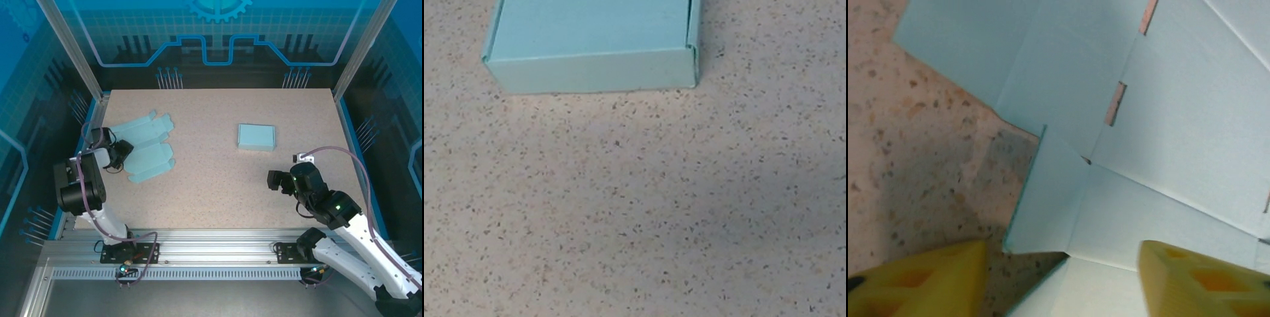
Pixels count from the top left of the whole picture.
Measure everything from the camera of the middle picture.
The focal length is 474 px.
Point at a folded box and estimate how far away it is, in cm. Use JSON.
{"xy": [595, 12], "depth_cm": 33.2}
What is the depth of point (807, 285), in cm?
27.4
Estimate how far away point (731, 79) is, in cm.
33.8
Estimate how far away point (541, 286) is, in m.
0.306
